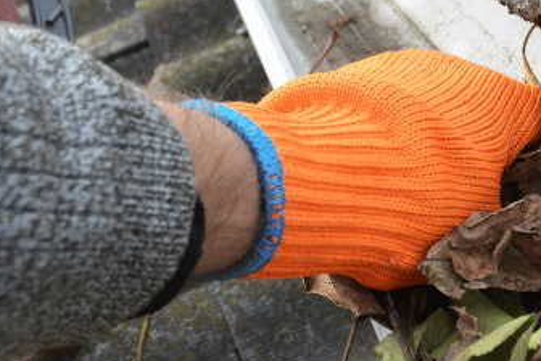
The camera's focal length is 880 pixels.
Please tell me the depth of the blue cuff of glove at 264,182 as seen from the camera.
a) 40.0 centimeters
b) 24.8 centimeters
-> a
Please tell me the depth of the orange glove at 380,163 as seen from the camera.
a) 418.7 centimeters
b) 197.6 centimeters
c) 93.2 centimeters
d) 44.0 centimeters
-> d
